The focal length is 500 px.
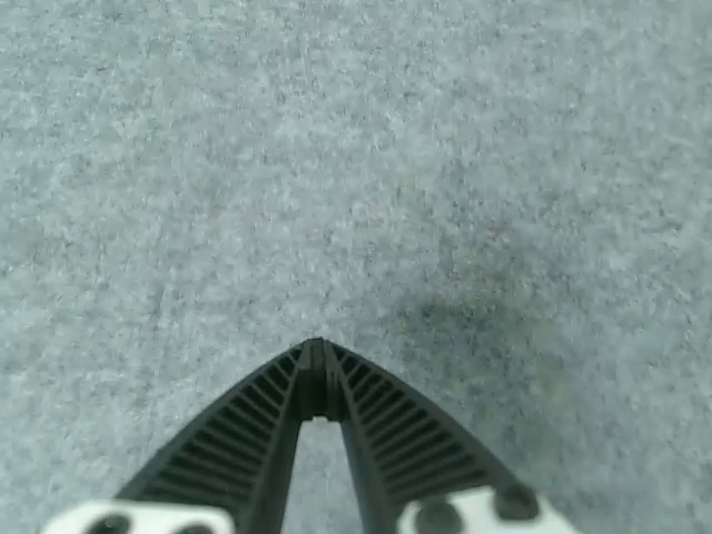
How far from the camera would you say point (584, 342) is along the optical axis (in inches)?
9.57

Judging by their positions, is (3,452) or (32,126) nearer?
(3,452)

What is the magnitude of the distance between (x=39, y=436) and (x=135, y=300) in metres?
0.07

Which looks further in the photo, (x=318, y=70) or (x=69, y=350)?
(x=318, y=70)

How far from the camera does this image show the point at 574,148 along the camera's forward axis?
0.27 meters

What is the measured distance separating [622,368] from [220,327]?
19.2cm

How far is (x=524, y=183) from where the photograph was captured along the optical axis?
265 millimetres

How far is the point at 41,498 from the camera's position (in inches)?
8.36

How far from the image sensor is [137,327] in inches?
9.31

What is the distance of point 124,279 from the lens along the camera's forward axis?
0.795 ft

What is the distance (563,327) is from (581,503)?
79 millimetres

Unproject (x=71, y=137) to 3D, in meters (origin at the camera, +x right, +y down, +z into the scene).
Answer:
(-0.147, -0.068, 0.262)

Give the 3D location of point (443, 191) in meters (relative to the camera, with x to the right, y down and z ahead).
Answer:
(0.047, -0.040, 0.262)

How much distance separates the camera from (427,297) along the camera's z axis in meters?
0.25

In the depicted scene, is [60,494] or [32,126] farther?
[32,126]

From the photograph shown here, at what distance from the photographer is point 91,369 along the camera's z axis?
0.23 meters

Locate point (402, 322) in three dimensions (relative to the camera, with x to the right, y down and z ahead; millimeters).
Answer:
(24, 26, 245)

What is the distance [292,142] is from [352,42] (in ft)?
0.23

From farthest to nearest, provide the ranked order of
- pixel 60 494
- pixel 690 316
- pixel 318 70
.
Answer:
pixel 318 70, pixel 690 316, pixel 60 494

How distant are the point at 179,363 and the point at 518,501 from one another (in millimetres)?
189

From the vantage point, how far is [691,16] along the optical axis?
304 millimetres

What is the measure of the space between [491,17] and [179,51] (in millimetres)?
179

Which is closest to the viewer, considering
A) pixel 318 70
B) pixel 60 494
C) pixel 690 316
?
pixel 60 494
